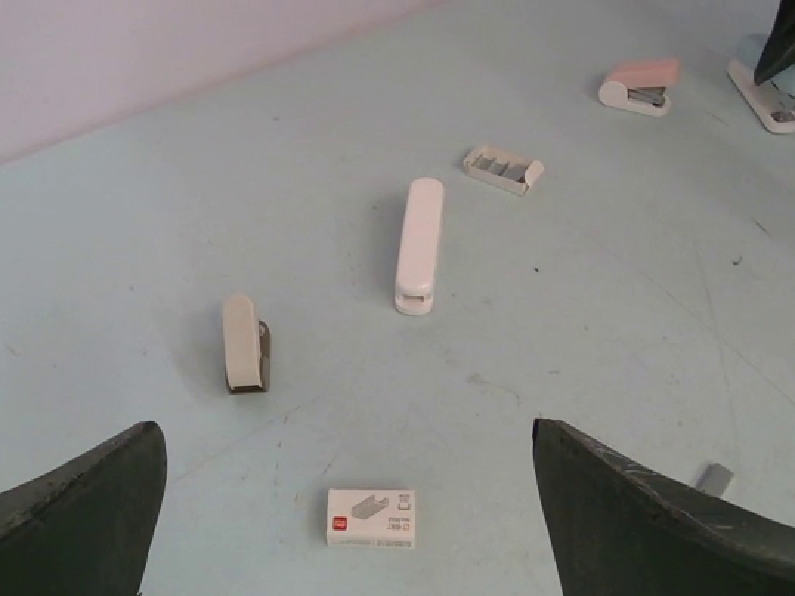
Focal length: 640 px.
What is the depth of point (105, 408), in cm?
45.9
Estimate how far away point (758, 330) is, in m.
0.463
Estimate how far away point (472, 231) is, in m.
0.531
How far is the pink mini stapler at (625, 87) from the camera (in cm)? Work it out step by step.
Actual size ~ 6.0 cm
Edge pixels: (600, 87), (668, 87)
Size in pixels = 668 - 600 = 68 px
Depth = focal length * actual size / size in pixels = 640 * 6.0 / 68 = 56.5 cm
